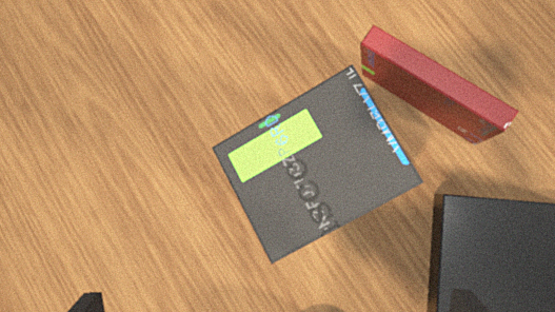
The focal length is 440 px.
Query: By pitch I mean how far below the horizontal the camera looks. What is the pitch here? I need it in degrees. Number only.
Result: 77
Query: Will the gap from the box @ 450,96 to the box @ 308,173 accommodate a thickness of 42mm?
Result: no
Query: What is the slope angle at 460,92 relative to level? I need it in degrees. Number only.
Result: 0
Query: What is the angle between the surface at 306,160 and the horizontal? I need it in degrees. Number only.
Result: 0
